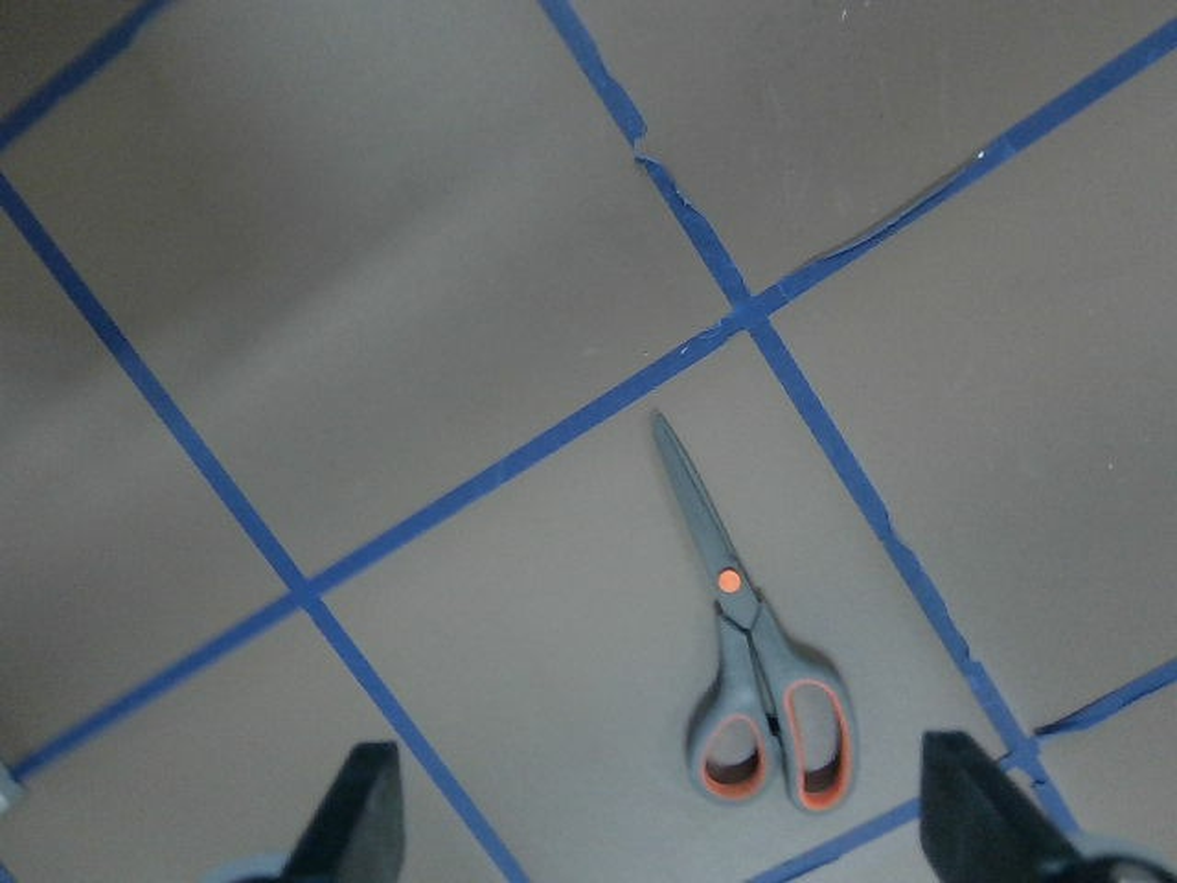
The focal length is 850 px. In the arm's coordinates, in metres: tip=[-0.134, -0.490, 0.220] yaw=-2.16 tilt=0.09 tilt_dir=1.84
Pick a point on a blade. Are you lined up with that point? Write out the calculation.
Blade: at (708, 532)
Where the gripper would land: (651, 492)
Offset right in the picture ≈ 0.025 m
Offset up in the picture ≈ -0.017 m
Picture right, in the arm's axes = (cos(yaw), sin(yaw)) = (cos(-2.16), sin(-2.16)) = (-0.556, -0.831)
Picture up, in the arm's axes = (-sin(yaw), cos(yaw)) = (0.831, -0.556)
Move = offset right × picture right + offset up × picture up = 0.025 × (-0.556, -0.831) + (-0.017) × (0.831, -0.556) = (-0.028, -0.011) m
New position = tip + move = (-0.134, -0.490) + (-0.028, -0.011) = (-0.162, -0.501) m
Length of the move = √((-0.028)² + (-0.011)²) = 0.030 m
Lined up (within 0.02 m)? 0.030 ≥ 0.02, so no
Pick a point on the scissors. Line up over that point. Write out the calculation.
Scissors: at (775, 707)
Where the gripper would land: (651, 492)
Offset right in the picture ≈ 0.054 m
Offset up in the picture ≈ -0.096 m
Picture right, in the arm's axes = (cos(yaw), sin(yaw)) = (cos(-2.16), sin(-2.16)) = (-0.556, -0.831)
Picture up, in the arm's axes = (-sin(yaw), cos(yaw)) = (0.831, -0.556)
Move = offset right × picture right + offset up × picture up = 0.054 × (-0.556, -0.831) + (-0.096) × (0.831, -0.556) = (-0.110, 0.009) m
New position = tip + move = (-0.134, -0.490) + (-0.110, 0.009) = (-0.244, -0.481) m
Length of the move = √((-0.110)² + 0.009²) = 0.110 m
Lined up to begin with (within 0.02 m)? 0.110 ≥ 0.02, so no
